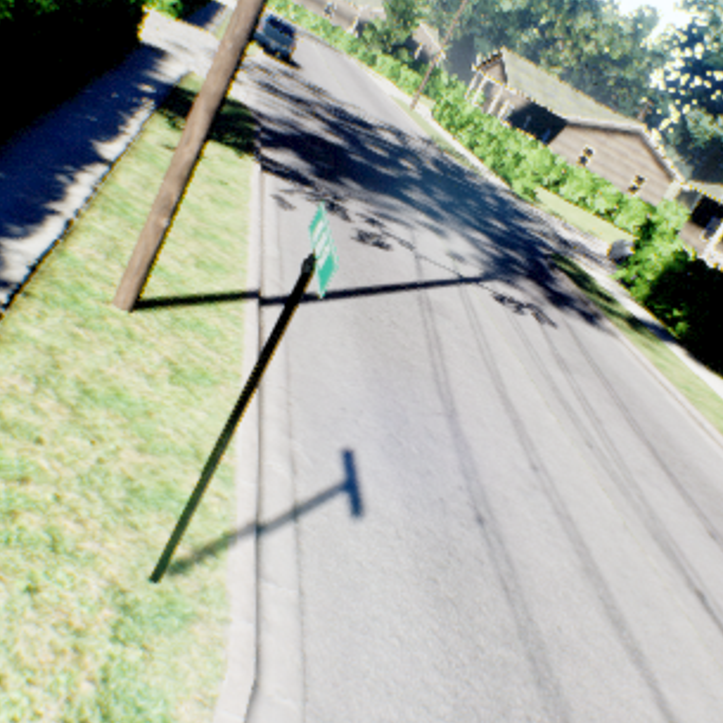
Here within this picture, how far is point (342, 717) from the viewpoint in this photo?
4413 mm

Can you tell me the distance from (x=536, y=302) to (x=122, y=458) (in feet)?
40.5

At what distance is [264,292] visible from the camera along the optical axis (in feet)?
30.7

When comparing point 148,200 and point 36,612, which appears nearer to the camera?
point 36,612

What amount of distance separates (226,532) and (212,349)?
248 cm

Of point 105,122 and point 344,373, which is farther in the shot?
point 105,122

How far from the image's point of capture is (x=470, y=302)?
533 inches

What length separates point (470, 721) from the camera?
4803 millimetres

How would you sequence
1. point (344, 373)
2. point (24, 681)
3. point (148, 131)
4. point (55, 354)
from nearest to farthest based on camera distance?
point (24, 681) → point (55, 354) → point (344, 373) → point (148, 131)

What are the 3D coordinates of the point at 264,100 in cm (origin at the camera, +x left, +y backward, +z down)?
(280, -2231, -777)

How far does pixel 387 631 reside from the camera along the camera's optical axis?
17.0 feet

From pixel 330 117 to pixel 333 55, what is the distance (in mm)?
37074

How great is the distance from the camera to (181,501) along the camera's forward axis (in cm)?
519

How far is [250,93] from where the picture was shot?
22.2 metres

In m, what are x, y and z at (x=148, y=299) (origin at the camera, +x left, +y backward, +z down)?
(2.02, -7.49, -0.62)

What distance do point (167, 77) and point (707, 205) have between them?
3745cm

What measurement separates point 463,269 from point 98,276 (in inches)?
372

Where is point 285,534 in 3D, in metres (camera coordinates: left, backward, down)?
(0.52, -5.58, 1.21)

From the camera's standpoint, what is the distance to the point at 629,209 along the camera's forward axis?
151ft

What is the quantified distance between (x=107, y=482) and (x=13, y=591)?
1072 millimetres

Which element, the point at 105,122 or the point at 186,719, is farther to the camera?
the point at 105,122

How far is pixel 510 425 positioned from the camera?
9.31 meters

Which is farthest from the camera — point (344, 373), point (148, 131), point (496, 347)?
point (148, 131)
